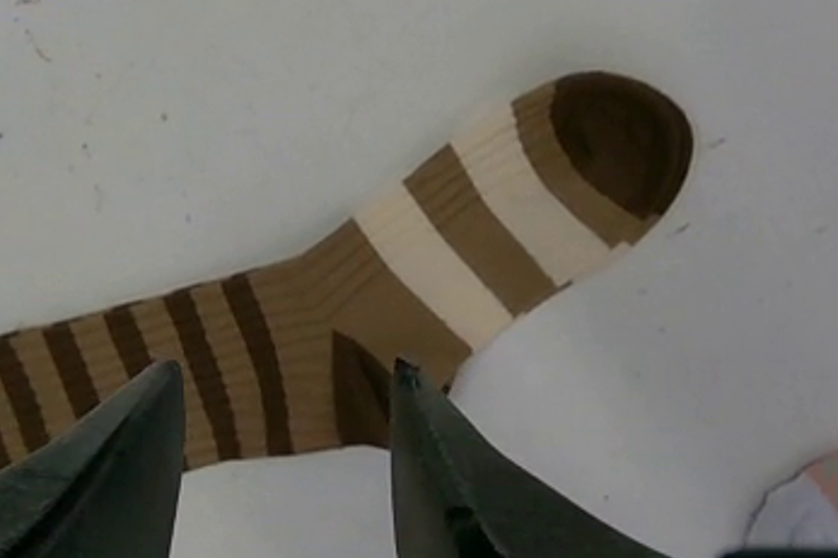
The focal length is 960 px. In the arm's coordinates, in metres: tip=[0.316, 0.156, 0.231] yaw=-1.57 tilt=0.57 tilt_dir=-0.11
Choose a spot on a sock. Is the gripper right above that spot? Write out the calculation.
Sock: at (554, 182)
Where the gripper would land: (266, 139)
Error right in the picture ≈ 0.109 m
Error up in the picture ≈ -0.015 m
Picture right, in the arm's axes = (cos(yaw), sin(yaw)) = (cos(-1.57), sin(-1.57)) = (0.001, -1.000)
Picture up, in the arm's axes = (-sin(yaw), cos(yaw)) = (1.000, 0.001)
Move = error right × picture right + error up × picture up = 0.109 × (0.001, -1.000) + (-0.015) × (1.000, 0.001) = (-0.015, -0.109) m
New position = tip + move = (0.316, 0.156) + (-0.015, -0.109) = (0.301, 0.047) m
Distance to move = √((-0.015)² + (-0.109)²) = 0.110 m
Lined up (within 0.02 m)? 0.110 ≥ 0.02, so no
